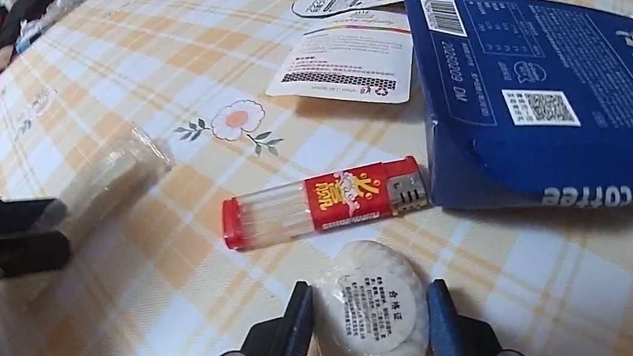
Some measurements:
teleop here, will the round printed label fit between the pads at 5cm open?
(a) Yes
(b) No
a

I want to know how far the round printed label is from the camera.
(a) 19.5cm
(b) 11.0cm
b

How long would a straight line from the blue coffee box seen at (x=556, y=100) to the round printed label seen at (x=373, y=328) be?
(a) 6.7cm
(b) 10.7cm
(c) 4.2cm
b

